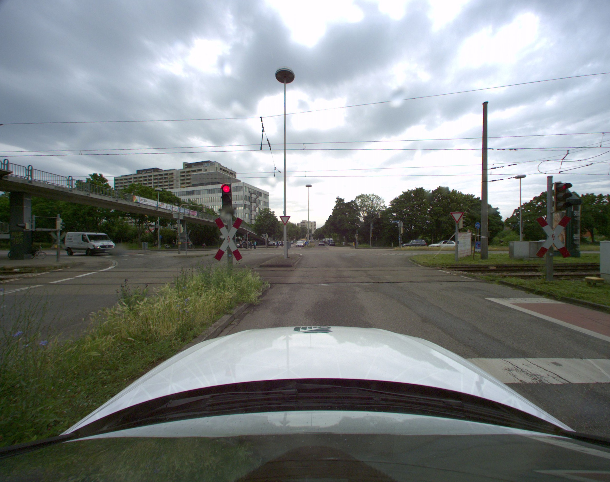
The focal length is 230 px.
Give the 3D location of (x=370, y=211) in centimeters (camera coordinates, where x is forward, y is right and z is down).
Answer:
(6211, 1676, -752)

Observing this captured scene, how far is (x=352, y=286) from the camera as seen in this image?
753cm

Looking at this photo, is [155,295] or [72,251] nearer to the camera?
[155,295]

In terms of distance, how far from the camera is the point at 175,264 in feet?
49.6

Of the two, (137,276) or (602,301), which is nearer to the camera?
(602,301)

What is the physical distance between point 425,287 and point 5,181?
26365 millimetres

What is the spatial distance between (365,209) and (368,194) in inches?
228

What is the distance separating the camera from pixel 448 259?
15.5m

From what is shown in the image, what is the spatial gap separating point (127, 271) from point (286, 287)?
32.2ft

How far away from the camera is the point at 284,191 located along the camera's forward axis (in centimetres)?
1747

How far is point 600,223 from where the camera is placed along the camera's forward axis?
5179 centimetres

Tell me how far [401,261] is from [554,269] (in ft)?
24.7

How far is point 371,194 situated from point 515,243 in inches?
2088

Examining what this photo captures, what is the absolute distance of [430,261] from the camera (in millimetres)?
14818

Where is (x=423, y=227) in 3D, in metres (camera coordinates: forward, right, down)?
(54.65, 27.38, -2.88)

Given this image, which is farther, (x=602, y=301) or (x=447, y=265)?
(x=447, y=265)

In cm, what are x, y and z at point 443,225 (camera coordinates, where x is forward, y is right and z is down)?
(5022, 2963, -302)

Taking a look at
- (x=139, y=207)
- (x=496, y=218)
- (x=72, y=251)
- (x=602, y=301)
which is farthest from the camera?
(x=496, y=218)

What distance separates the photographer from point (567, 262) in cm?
1466

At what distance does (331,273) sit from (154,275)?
8.26 metres

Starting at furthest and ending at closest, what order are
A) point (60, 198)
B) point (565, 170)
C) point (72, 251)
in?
point (72, 251), point (60, 198), point (565, 170)

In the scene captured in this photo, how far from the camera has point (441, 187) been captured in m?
53.1

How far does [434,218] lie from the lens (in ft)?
166
